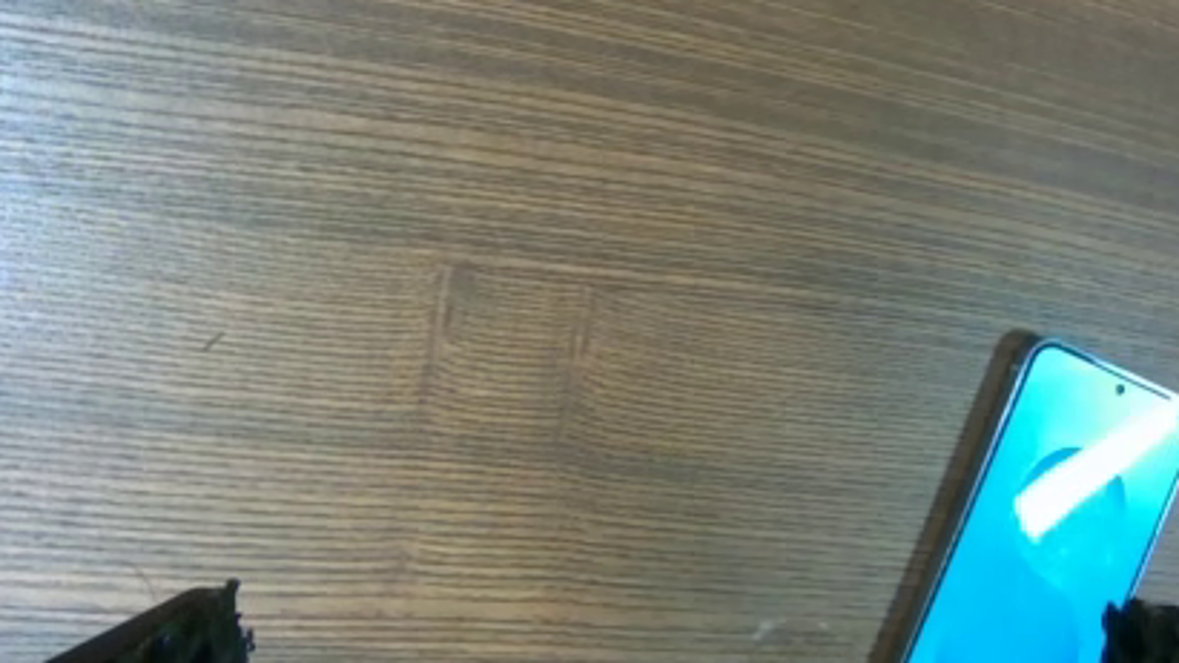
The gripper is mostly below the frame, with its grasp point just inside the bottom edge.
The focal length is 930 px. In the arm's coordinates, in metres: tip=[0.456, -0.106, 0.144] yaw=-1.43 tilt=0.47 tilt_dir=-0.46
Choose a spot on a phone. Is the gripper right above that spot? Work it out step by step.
Phone: at (1085, 446)
Spot straight below the gripper: (527, 398)
Error right in the picture: about 0.170 m
Error up in the picture: about -0.019 m
Picture right, in the arm's axes = (cos(yaw), sin(yaw)) = (cos(-1.43), sin(-1.43)) = (0.140, -0.990)
Picture up, in the arm's axes = (-sin(yaw), cos(yaw)) = (0.990, 0.140)
Move = error right * picture right + error up * picture up = 0.170 * (0.140, -0.990) + (-0.019) * (0.990, 0.140) = (0.005, -0.171) m
Target = tip + move = (0.456, -0.106) + (0.005, -0.171) = (0.461, -0.277) m
Length of the move = sqrt(0.005^2 + (-0.171)^2) = 0.171 m
Lined up (within 0.02 m)? 0.171 >= 0.02, so no
